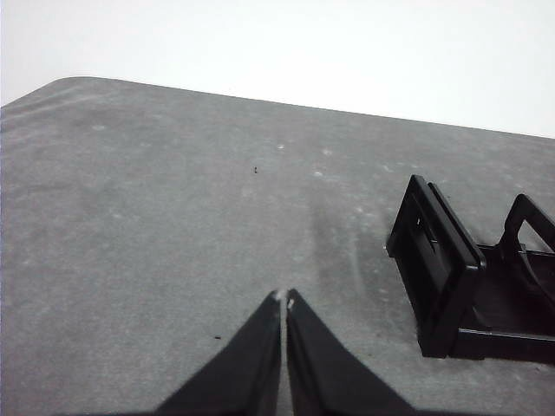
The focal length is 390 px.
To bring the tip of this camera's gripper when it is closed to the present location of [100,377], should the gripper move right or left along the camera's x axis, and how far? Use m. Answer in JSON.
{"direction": "left", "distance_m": 0.105}

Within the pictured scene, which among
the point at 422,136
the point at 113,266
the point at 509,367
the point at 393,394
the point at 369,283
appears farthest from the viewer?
the point at 422,136

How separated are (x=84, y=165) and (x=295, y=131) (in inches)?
11.64

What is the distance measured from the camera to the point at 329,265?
13.19 inches

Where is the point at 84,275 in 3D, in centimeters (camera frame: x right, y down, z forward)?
(-14.6, 4.9, 29.0)

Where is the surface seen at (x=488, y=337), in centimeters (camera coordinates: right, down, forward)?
(13.4, 8.5, 26.0)

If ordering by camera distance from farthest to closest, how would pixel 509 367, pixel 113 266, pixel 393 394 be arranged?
pixel 113 266 > pixel 509 367 > pixel 393 394

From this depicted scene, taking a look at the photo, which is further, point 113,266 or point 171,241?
point 171,241

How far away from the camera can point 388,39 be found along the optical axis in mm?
640

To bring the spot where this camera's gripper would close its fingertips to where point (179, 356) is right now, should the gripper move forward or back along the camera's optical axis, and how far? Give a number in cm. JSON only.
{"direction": "forward", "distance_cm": 11.9}

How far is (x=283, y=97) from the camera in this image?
2.281ft

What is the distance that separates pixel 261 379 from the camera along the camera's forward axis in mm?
81

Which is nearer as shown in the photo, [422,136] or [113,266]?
[113,266]

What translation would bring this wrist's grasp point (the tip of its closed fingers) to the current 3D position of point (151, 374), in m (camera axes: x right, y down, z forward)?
(-0.078, 0.067, 0.106)

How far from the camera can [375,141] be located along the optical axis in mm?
603

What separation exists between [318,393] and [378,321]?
0.23m

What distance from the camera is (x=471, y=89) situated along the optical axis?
67.8cm

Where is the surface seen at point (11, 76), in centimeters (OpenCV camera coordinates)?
(-47.8, -23.2, 69.2)

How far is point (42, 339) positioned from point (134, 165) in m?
0.24

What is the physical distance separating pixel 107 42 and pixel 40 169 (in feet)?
1.13

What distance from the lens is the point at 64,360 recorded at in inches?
9.08

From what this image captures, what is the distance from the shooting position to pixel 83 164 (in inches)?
16.89

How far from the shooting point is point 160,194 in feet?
1.30

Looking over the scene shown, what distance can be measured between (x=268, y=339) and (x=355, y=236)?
0.972ft

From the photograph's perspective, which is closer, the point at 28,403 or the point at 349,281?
the point at 28,403

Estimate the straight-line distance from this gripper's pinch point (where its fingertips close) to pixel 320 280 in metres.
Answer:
0.20

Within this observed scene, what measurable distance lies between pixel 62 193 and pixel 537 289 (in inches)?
16.65
